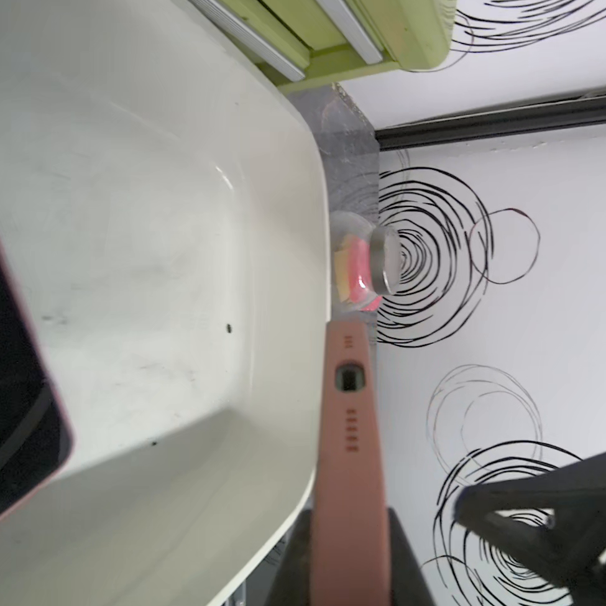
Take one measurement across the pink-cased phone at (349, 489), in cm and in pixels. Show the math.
True size: about 1.2 cm
Opposite edges: (314, 489), (384, 489)
Size in pixels = 384 - 314 = 70 px
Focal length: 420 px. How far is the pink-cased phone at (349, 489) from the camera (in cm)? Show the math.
Depth = focal length * true size / size in pixels = 420 * 1.2 / 70 = 7.2 cm
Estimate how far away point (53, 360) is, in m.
0.211
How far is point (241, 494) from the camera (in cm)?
29.8
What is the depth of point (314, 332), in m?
0.342
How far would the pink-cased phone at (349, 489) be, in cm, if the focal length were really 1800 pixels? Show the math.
Depth = focal length * true size / size in pixels = 1800 * 1.2 / 70 = 30.9 cm
